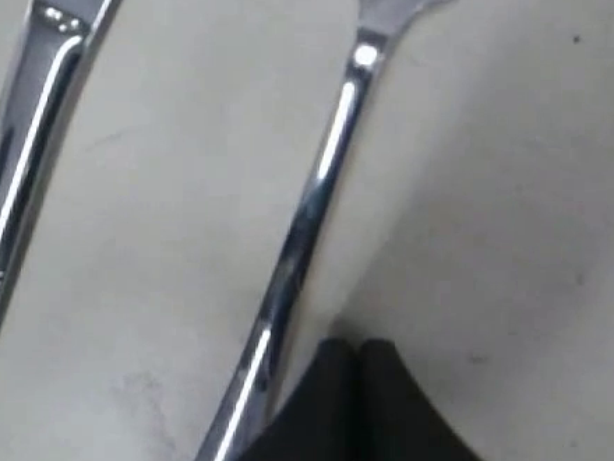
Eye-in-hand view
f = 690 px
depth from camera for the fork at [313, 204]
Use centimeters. 11.6
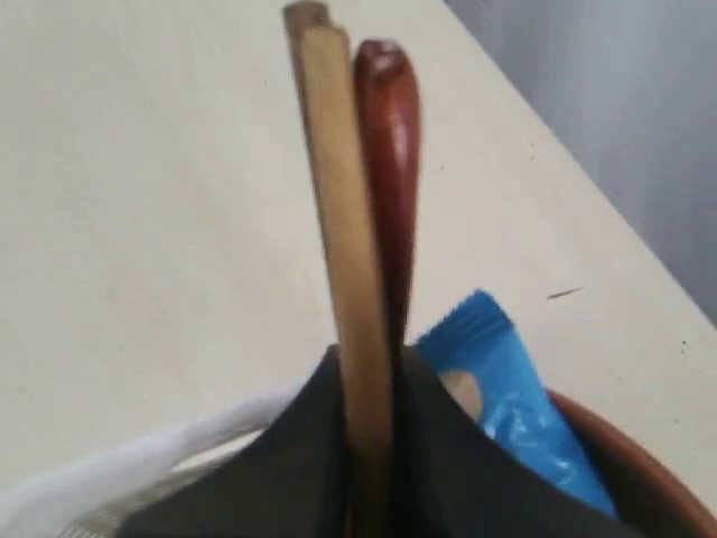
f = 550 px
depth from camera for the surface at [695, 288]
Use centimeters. 71.4
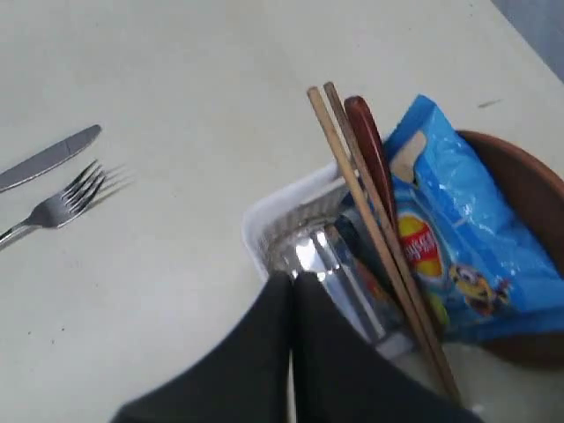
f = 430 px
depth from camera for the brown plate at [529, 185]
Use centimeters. 21.4
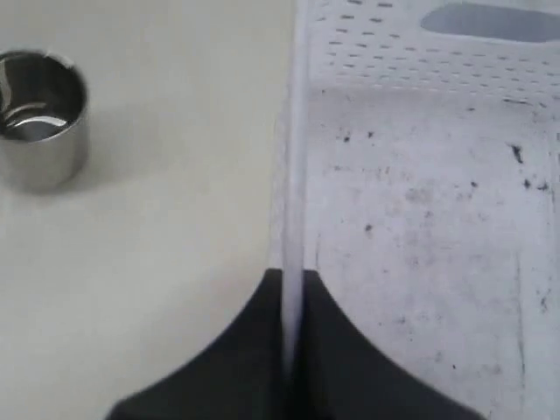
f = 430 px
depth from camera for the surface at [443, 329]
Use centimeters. 17.7
